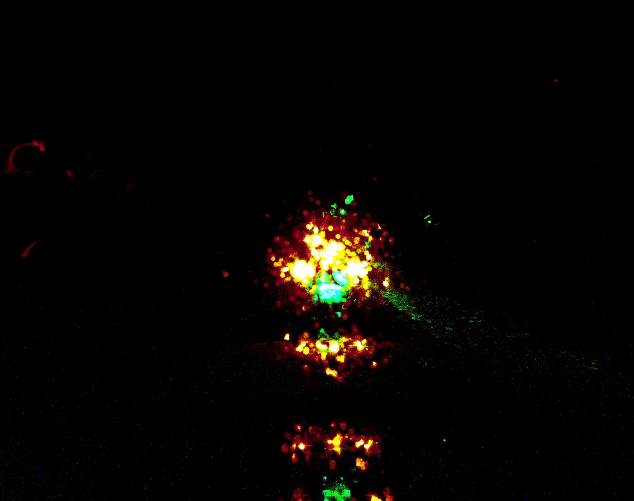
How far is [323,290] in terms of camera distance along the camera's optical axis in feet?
18.9

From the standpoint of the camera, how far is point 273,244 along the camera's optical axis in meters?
51.9

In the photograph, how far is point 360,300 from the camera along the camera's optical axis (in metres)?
5.78

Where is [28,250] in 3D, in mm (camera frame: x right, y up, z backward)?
(-12621, -54, -10211)

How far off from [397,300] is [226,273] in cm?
1197

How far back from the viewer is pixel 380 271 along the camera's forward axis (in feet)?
44.8

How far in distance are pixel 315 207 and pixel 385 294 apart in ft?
150

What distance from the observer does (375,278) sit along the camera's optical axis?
10506 mm

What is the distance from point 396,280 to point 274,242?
44.4 metres

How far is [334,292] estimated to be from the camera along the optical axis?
226 inches

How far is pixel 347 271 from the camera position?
5.88 metres

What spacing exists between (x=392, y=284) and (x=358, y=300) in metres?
3.38

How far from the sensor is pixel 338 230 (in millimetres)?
50191

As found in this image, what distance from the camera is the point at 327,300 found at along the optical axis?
19.0 feet

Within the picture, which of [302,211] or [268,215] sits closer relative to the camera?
[302,211]

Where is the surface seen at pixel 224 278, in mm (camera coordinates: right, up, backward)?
(-5188, -1547, -12762)

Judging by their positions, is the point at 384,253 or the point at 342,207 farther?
the point at 342,207

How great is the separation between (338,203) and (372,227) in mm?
25659

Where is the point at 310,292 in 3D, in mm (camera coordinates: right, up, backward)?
(-261, -1044, -5781)

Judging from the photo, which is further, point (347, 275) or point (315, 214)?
point (315, 214)

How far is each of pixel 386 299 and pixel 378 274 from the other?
18.9 feet

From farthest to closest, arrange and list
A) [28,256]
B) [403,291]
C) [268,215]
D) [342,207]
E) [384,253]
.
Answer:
[268,215] → [342,207] → [384,253] → [28,256] → [403,291]

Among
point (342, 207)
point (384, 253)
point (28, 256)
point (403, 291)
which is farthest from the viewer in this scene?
point (342, 207)
